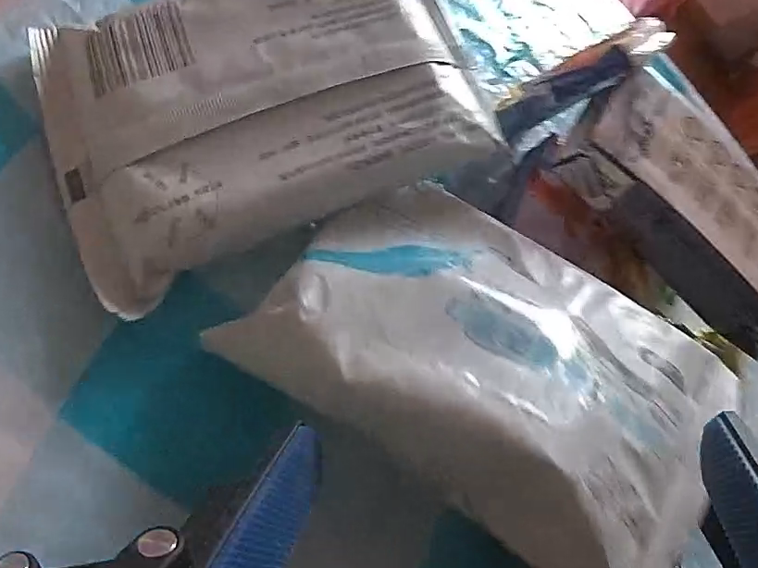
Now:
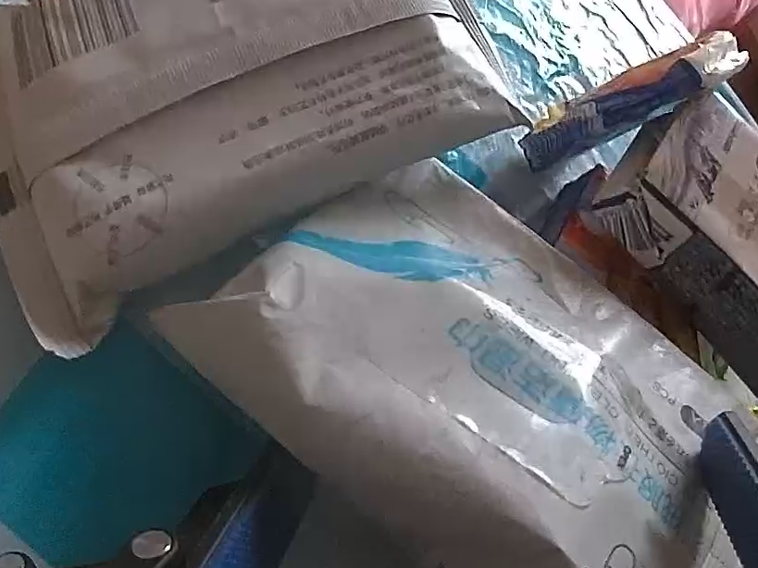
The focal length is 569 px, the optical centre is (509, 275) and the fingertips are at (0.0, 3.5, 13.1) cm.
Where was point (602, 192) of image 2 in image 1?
[558, 154]
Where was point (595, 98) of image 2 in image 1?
[547, 79]
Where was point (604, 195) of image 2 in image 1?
[560, 156]
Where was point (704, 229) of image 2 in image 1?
[643, 178]
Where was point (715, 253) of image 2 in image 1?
[653, 196]
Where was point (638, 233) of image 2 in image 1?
[590, 184]
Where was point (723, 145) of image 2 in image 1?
[655, 111]
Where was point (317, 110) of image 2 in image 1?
[338, 137]
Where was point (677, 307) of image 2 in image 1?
[625, 242]
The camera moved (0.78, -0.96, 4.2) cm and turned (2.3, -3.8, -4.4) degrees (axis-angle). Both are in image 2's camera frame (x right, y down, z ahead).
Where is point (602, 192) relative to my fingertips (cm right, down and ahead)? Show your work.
Same point in image 1: (558, 154)
Lens distortion: small
Without the rotation = (558, 154) rotated by (-2.3, 3.8, 4.4) degrees = (604, 182)
Shift in y = 182 − 192 = -10 px
Pixels from centre = 182 − 275 = -93 px
Depth = (focal length × move down − pixels from centre × move ahead) ÷ shift = (569 × (-0.96) − (-93) × 4.2) ÷ (-10) = (-546.24 − (-390.6)) ÷ (-10) = -155.64 ÷ (-10) = 15.6 cm
Right of the camera = (x − centre x) × depth ÷ focal length = (602 − 509) × 15.6 ÷ 569 = 2.5 cm
Down from the camera = (y − centre y) × depth ÷ focal length = (192 − 275) × 15.6 ÷ 569 = -2.3 cm
From the fingertips = (right, down, depth) − fingertips = (2.5, -2.3, 15.6) − (0.0, 3.5, 13.1) = (2.5, -5.8, 2.5) cm
Between the fingers? no
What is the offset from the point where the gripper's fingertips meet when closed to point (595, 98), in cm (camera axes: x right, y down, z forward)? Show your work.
Same point in image 1: (547, 79)
Lens distortion: too large to triangulate
Depth ≈ 17.0 cm
Right of the camera ≈ 2.7 cm
Down from the camera ≈ -5.5 cm
From the fingertips = (right, down, depth) − fingertips = (2.7, -5.5, 17.0) − (0.0, 3.5, 13.1) = (2.7, -9.0, 3.9) cm
Between the fingers? no
